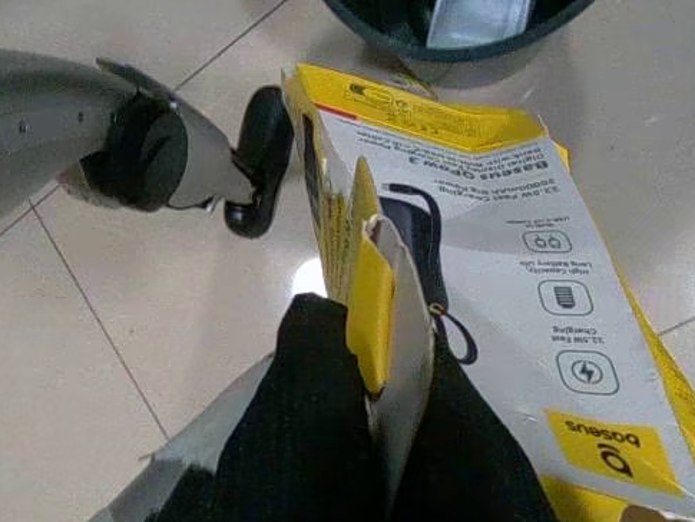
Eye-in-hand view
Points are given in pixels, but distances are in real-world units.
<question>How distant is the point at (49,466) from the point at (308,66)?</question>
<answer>Close to 84.5cm.</answer>
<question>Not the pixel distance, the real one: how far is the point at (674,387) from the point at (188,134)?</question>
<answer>roughly 36.7cm</answer>
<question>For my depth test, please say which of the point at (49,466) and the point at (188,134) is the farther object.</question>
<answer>The more distant is the point at (49,466).</answer>
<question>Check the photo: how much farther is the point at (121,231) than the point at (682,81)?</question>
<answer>12.8cm behind.</answer>
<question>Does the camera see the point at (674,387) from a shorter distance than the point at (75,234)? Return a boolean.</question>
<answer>true</answer>
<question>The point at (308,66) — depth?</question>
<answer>The point at (308,66) sits about 17.8cm away.</answer>
